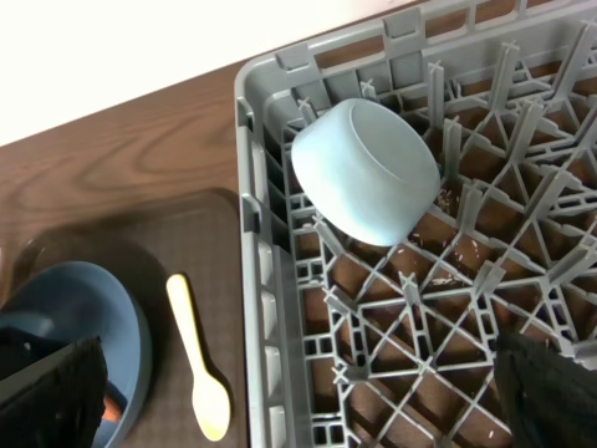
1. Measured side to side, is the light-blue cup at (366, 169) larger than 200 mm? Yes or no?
no
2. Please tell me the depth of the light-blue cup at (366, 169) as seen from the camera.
282 mm
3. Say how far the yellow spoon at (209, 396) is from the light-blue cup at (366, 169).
239 mm
